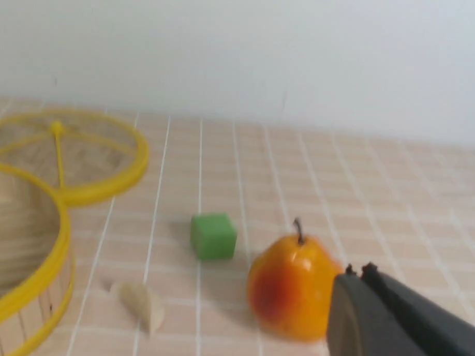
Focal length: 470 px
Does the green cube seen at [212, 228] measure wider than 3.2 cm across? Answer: yep
